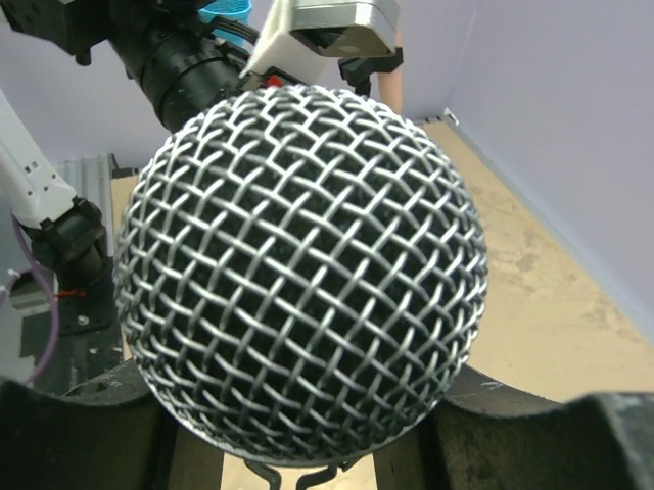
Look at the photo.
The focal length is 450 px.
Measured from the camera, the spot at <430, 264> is 2.4 in away.
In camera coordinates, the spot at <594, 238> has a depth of 29.1 in.
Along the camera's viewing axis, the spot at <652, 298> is 26.2 in out.
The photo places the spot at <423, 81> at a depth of 38.3 in.
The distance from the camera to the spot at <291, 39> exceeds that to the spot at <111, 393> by 5.2 in.
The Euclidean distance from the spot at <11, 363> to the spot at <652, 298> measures 35.2 in.
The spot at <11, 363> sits 21.6 in from the camera.
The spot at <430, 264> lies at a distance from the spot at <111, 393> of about 2.2 in.
